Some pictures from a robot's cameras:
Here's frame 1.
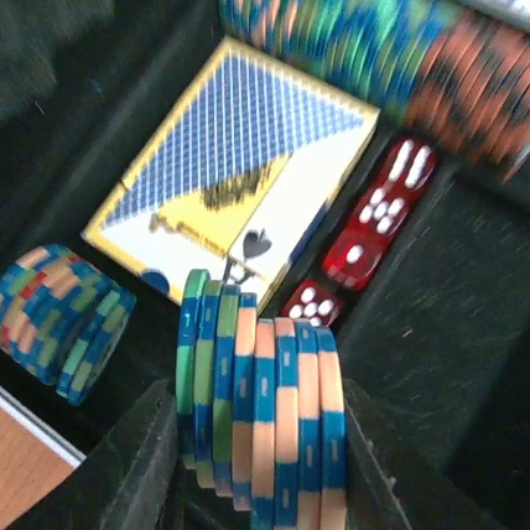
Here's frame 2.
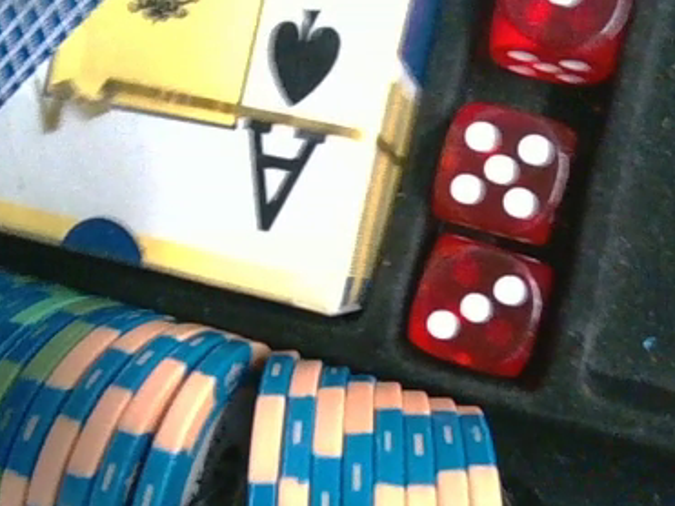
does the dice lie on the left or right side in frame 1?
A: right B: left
A
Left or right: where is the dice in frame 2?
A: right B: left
A
